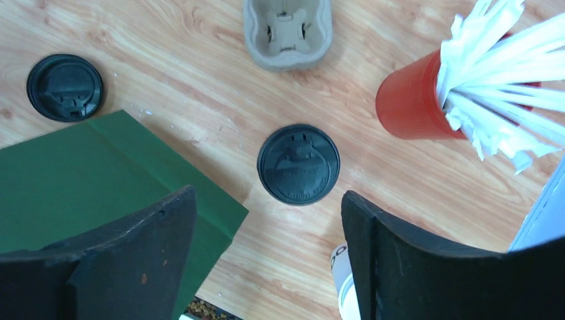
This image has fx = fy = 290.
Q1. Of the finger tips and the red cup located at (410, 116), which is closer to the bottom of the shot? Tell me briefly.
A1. The finger tips are nearer the bottom of the shot than the red cup located at (410, 116).

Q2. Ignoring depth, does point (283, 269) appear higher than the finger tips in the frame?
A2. No.

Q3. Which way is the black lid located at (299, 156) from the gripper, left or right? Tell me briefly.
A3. Confirmed: right.

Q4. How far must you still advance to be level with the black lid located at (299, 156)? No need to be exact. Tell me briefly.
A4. 11 cm in the pointing direction.

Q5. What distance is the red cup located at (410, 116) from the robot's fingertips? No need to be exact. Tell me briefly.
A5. Approximately 25 cm.

